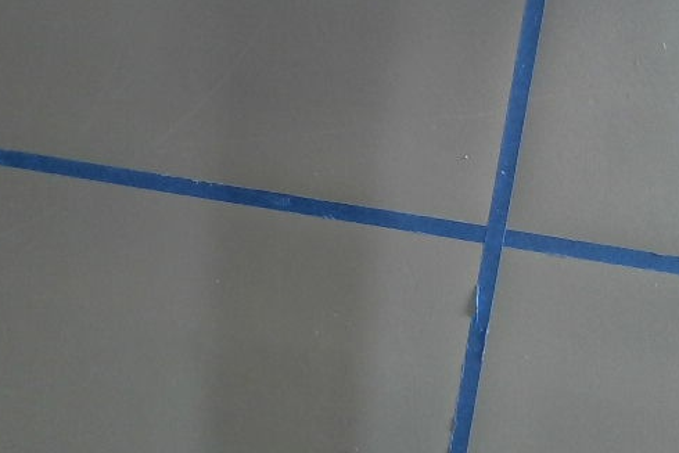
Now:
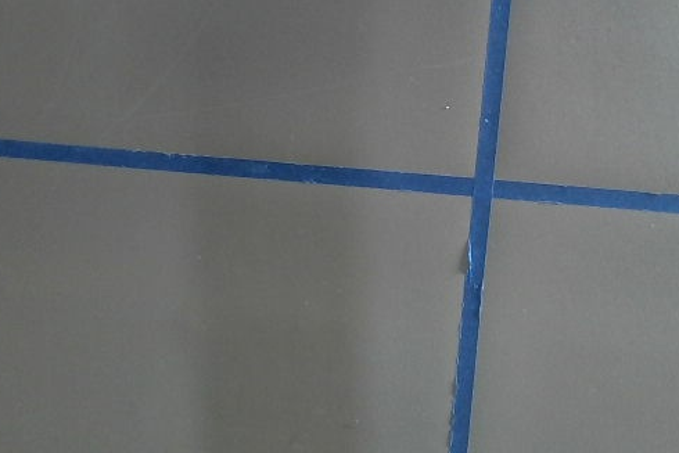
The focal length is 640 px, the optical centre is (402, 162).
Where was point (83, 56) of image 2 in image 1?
[122, 81]
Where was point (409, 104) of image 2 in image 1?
[430, 151]
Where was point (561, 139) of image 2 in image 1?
[573, 195]
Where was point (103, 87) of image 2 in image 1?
[139, 113]
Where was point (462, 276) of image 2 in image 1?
[468, 319]
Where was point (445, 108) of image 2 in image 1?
[464, 157]
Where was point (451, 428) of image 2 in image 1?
out of view
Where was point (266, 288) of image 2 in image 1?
[280, 316]
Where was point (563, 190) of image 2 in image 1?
[571, 244]
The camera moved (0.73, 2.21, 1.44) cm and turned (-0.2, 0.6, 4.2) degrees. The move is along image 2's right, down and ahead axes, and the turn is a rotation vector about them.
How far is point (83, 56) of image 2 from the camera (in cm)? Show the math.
Same point in image 1: (122, 81)
Lens distortion: small
With the camera's turn undone = (122, 81) rotated by (0.2, -0.6, -4.2) degrees = (109, 99)
Disparity in y = 99 - 56 = 43 px
Pixels from centre = 99 - 162 = -63 px
Depth = (focal length * move down - pixels from centre * move ahead) / disparity = (640 * 2.21 - (-63) * 1.44) / 43 = (1414.4 - (-90.72)) / 43 = 1505.12 / 43 = 35.0 cm
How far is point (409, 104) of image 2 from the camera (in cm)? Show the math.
Same point in image 1: (430, 151)
Lens distortion: small
With the camera's turn undone = (430, 151) rotated by (0.2, -0.6, -4.2) degrees = (422, 147)
Disparity in y = 147 - 104 = 43 px
Pixels from centre = 147 - 162 = -15 px
Depth = (focal length * move down - pixels from centre * move ahead) / disparity = (640 * 2.21 - (-15) * 1.44) / 43 = (1414.4 - (-21.6)) / 43 = 1436 / 43 = 33.4 cm
